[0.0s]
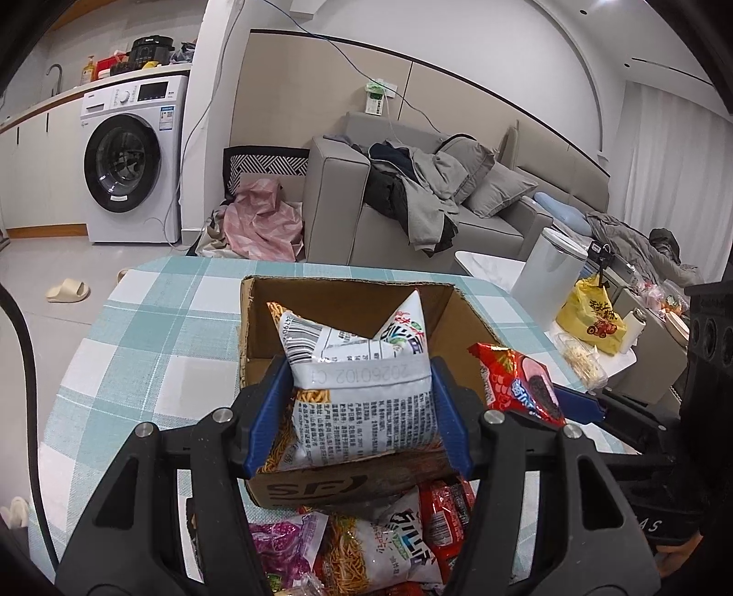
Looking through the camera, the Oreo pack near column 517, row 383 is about 12.2 cm away.
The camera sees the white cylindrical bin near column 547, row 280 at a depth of 54.1 cm.
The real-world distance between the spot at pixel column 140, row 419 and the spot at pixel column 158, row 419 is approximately 1.9 cm.
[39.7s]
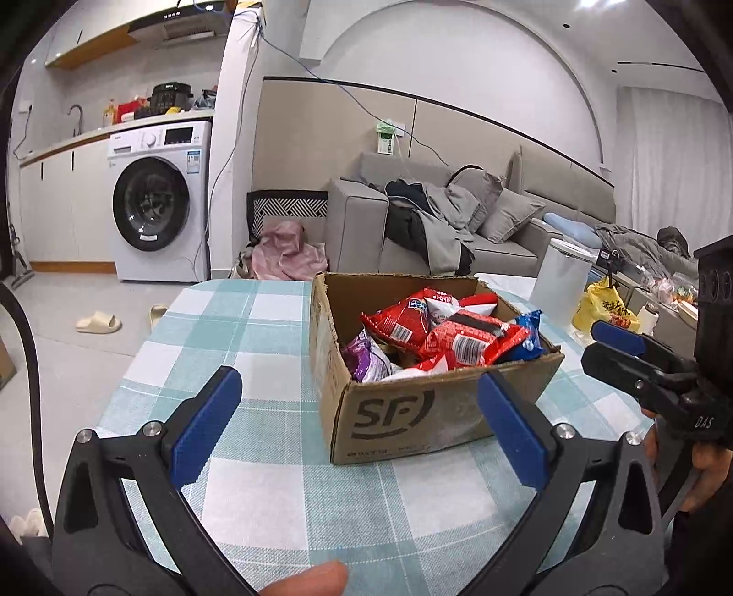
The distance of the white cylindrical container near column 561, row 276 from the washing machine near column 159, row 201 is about 171.5 cm.
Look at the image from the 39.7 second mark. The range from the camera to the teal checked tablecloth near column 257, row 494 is 15.9 cm.
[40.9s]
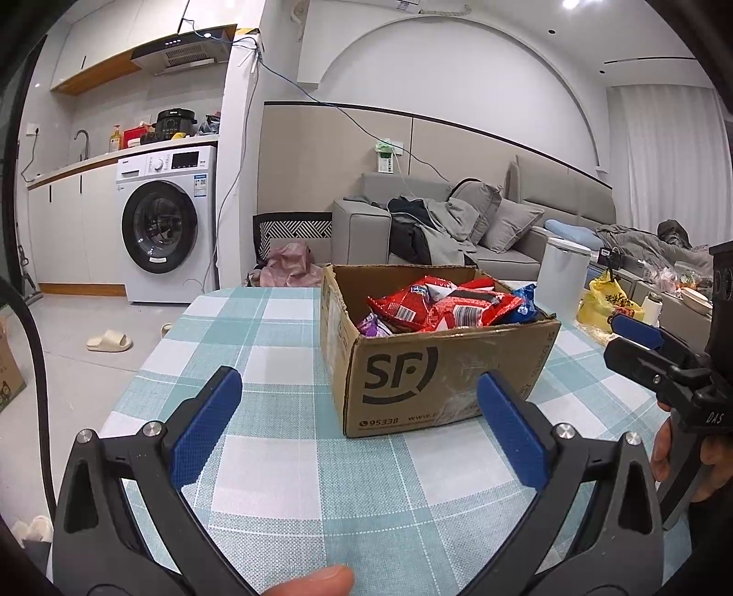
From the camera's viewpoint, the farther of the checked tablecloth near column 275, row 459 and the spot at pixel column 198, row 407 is the checked tablecloth near column 275, row 459.
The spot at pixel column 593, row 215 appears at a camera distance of 217.1 cm.
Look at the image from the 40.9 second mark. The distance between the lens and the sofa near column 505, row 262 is 139.4 cm.
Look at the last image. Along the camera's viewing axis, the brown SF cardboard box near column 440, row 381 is 20.0 cm out.
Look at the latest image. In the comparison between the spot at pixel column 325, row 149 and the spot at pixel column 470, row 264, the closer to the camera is the spot at pixel column 470, row 264.
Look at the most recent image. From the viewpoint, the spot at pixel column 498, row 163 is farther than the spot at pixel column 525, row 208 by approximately 41.3 cm.
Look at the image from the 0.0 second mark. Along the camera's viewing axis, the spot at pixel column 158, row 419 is 18.3 cm out.
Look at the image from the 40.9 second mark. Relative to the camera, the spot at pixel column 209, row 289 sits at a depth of 134.0 cm.
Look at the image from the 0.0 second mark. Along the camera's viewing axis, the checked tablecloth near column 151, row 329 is 26.1 cm out.
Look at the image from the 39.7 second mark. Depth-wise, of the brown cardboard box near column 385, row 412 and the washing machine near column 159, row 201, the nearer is the brown cardboard box.
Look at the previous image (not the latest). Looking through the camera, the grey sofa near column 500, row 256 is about 137.7 cm away.
